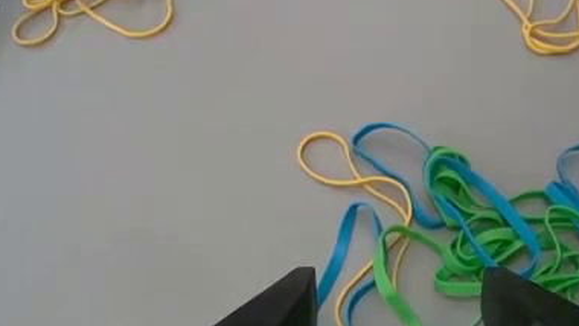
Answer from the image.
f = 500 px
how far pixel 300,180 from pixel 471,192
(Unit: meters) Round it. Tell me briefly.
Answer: roughly 0.09 meters
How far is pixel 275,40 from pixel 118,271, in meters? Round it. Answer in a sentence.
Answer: I'd say 0.18 meters.
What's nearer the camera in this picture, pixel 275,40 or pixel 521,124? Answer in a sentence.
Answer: I'd say pixel 521,124.
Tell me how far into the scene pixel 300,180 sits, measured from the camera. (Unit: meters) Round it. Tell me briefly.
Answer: Around 0.27 meters.
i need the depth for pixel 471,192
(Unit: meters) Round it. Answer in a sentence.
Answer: I'd say 0.25 meters.
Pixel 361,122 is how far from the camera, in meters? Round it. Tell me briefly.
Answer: Roughly 0.29 meters from the viewpoint.
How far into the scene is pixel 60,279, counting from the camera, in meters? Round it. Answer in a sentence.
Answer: It's roughly 0.26 meters from the lens.
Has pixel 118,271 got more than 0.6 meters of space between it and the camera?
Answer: no
